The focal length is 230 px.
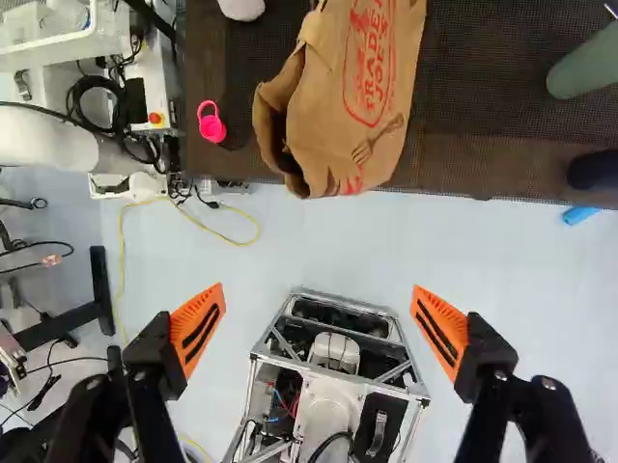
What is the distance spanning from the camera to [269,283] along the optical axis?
1.28 m

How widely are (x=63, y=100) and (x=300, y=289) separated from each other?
3.667 feet

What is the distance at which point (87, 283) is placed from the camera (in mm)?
1434

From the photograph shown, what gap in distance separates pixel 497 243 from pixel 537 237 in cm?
17.9

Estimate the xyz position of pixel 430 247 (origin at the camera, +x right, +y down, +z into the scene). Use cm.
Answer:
(55.7, 2.8, 114.4)

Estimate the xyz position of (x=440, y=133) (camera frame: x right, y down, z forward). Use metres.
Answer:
(0.244, -0.216, 0.455)

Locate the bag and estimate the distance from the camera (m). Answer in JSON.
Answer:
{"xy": [362, 92], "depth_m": 0.310}

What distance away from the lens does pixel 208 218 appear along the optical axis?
125.0cm

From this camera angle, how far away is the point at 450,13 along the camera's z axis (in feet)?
1.36

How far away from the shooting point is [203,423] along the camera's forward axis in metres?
1.53

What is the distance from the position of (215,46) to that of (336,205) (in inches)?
30.83

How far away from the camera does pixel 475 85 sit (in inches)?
16.98

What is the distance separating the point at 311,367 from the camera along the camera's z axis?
67.7 cm

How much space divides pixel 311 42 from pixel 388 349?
3.160ft

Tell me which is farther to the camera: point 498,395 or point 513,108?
point 513,108

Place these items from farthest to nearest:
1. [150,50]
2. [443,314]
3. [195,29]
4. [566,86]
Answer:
[150,50] → [195,29] → [566,86] → [443,314]

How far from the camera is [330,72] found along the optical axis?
217mm

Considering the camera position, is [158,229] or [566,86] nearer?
[566,86]
